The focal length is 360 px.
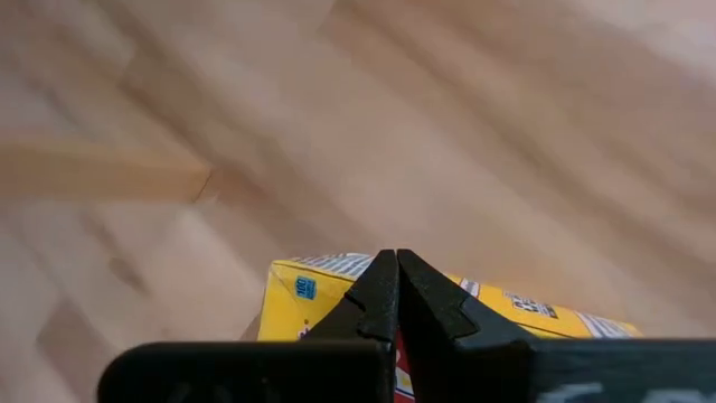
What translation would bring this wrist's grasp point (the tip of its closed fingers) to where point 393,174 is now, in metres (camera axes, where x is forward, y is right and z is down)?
(0.036, 0.002, -0.030)

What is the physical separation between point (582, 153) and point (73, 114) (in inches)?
9.58

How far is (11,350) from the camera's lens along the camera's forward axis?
0.208 meters

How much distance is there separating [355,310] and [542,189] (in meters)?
0.094

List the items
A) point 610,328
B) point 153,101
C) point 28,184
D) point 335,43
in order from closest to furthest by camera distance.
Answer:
point 610,328
point 335,43
point 153,101
point 28,184

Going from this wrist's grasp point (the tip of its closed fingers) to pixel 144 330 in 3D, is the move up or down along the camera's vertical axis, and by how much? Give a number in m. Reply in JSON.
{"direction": "down", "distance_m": 0.046}

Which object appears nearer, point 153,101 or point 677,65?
point 677,65

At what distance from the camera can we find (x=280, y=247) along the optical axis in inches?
6.29

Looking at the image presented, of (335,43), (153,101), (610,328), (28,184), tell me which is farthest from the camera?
(28,184)

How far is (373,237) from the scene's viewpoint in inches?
5.82

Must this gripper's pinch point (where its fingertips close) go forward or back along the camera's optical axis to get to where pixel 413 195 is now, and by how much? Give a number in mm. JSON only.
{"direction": "forward", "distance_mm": 34}

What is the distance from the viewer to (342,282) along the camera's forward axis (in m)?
0.116

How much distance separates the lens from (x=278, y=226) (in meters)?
0.160

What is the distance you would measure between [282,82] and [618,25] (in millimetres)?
127

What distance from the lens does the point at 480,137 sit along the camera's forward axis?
0.136 meters

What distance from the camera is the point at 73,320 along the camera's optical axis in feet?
0.640

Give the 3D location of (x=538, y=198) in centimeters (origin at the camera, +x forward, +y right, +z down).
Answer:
(13.0, 6.3, -0.1)

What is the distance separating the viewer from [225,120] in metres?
0.167

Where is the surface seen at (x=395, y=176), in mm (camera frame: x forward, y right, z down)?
(145, 13, -10)

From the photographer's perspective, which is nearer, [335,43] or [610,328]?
[610,328]

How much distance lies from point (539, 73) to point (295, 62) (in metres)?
0.097

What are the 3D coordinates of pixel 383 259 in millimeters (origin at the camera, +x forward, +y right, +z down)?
(97, 5, 15)

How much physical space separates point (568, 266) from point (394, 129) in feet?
0.267

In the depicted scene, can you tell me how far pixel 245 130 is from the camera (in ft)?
0.537

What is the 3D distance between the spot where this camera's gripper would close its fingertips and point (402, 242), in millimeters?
36

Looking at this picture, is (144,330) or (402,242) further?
(144,330)

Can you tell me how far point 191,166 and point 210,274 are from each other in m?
0.052
